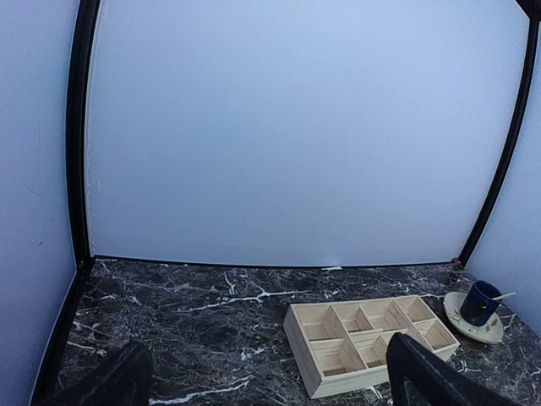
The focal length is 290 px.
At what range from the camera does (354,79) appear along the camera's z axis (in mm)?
551

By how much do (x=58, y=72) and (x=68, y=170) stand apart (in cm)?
18.8

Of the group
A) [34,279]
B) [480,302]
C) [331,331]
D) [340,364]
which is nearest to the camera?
[34,279]

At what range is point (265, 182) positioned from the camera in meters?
0.599

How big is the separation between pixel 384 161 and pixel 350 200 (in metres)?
0.124

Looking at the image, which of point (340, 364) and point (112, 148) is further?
point (112, 148)

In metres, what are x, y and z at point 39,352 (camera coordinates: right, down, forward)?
(-0.354, 0.233, 0.321)

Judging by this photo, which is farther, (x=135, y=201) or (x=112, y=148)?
(x=135, y=201)

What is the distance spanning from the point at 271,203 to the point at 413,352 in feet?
1.812

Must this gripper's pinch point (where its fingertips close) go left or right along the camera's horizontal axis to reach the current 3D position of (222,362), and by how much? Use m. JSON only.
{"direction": "left", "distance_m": 0.064}

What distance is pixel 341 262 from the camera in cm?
74.0

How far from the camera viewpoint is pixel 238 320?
0.486 m

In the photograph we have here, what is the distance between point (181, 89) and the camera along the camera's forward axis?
1.591ft

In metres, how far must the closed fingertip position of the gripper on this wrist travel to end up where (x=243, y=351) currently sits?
0.381

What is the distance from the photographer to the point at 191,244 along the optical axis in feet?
2.018

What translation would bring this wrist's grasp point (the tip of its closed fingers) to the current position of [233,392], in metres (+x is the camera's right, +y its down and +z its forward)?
(-0.044, 0.212, 0.259)

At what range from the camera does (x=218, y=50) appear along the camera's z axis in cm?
47.0

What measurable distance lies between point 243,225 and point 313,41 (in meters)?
0.409

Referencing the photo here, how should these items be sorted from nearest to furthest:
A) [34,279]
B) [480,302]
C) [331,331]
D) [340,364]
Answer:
[34,279] < [340,364] < [331,331] < [480,302]

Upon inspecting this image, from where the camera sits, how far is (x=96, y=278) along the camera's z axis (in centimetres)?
48.7

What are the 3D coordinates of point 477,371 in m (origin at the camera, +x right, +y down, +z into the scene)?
(0.439, 0.343, 0.414)

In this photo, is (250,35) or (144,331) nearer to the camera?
(144,331)

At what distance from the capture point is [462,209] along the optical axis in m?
0.806

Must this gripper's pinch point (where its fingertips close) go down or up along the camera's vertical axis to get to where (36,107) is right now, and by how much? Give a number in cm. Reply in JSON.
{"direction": "up", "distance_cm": 18.8}

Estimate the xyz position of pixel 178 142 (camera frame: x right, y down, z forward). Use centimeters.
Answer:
(-15.9, -11.6, 52.4)

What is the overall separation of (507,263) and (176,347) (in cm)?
102.2

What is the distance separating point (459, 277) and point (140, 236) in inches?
36.39
